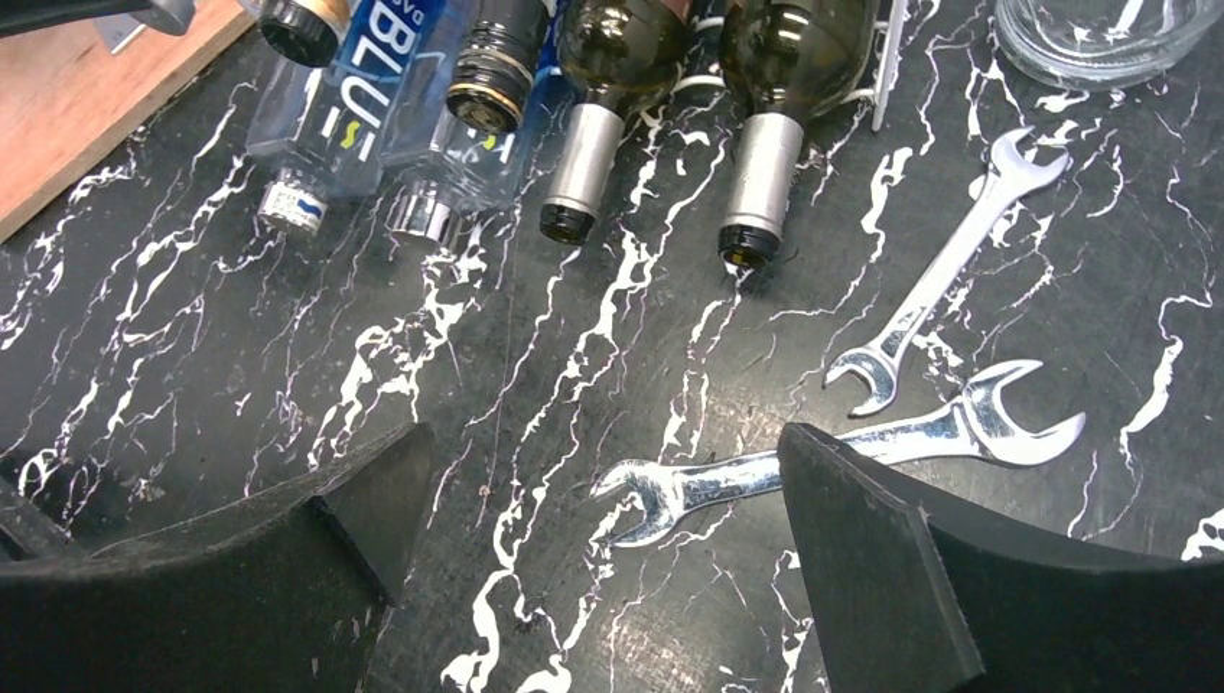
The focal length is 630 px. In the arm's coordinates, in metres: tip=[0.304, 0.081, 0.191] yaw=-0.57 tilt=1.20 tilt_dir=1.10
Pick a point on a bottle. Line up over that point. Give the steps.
Bottle: pixel (797, 42)
Where the gripper would land: (696, 495)
Error right in the picture ≈ 0.067 m
Error up in the picture ≈ 0.201 m
Picture right, in the arm's axes = (cos(yaw), sin(yaw)) = (cos(-0.57), sin(-0.57)) = (0.842, -0.540)
Picture up, in the arm's axes = (-sin(yaw), cos(yaw)) = (0.540, 0.842)
Move = error right × picture right + error up × picture up = 0.067 × (0.842, -0.540) + 0.201 × (0.540, 0.842) = (0.165, 0.133) m
Target = tip + move = (0.304, 0.081) + (0.165, 0.133) = (0.469, 0.214) m
Distance to move = √(0.165² + 0.133²) = 0.212 m
Lined up to begin with (within 0.02 m)? 0.212 ≥ 0.02, so no
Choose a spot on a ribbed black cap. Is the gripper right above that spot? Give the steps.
Ribbed black cap: pixel (567, 223)
Where the gripper would land: (696, 495)
Error right in the picture ≈ -0.053 m
Error up in the picture ≈ 0.134 m
Picture right, in the arm's axes = (cos(yaw), sin(yaw)) = (cos(-0.57), sin(-0.57)) = (0.842, -0.540)
Picture up, in the arm's axes = (-sin(yaw), cos(yaw)) = (0.540, 0.842)
Move = error right × picture right + error up × picture up = -0.053 × (0.842, -0.540) + 0.134 × (0.540, 0.842) = (0.028, 0.141) m
Target = tip + move = (0.304, 0.081) + (0.028, 0.141) = (0.332, 0.222) m
Distance to move = √(0.028² + 0.141²) = 0.144 m
Lined up (within 0.02 m)? 0.144 ≥ 0.02, so no
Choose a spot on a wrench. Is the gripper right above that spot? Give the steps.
Wrench: pixel (1018, 176)
Where the gripper would land: (696, 495)
Error right in the picture ≈ 0.171 m
Error up in the picture ≈ 0.150 m
Picture right, in the arm's axes = (cos(yaw), sin(yaw)) = (cos(-0.57), sin(-0.57)) = (0.842, -0.540)
Picture up, in the arm's axes = (-sin(yaw), cos(yaw)) = (0.540, 0.842)
Move = error right × picture right + error up × picture up = 0.171 × (0.842, -0.540) + 0.150 × (0.540, 0.842) = (0.225, 0.034) m
Target = tip + move = (0.304, 0.081) + (0.225, 0.034) = (0.529, 0.115) m
Distance to move = √(0.225² + 0.034²) = 0.228 m
Lined up (within 0.02 m)? 0.228 ≥ 0.02, so no
